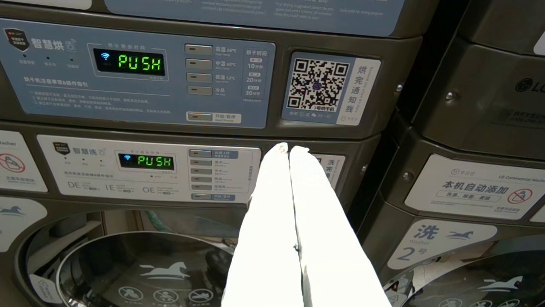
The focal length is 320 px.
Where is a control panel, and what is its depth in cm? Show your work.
Pixel: (129, 72)
Opposite edges: (2, 64), (269, 89)
Apparent span = sqrt((269 - 2)^2 + (89 - 64)^2) = 268 px
Physical span ≈ 28.0 cm
Distance from the camera = focal length * physical span / apparent span = 320 * 28.0 / 268 = 33.4 cm
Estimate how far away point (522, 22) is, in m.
0.33
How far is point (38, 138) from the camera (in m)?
0.39
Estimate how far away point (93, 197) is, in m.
0.46
